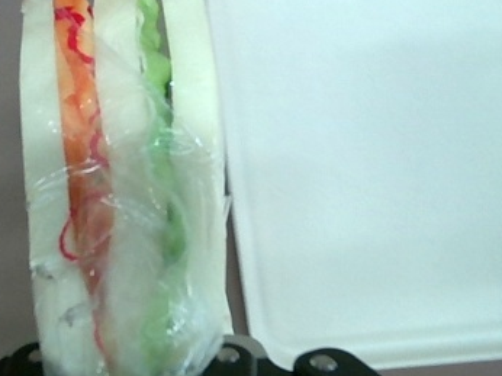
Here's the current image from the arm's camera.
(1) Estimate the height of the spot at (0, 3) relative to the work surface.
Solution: 0.0 centimetres.
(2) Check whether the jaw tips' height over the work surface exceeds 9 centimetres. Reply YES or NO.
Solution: YES.
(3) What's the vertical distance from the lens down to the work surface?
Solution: 33.8 centimetres.
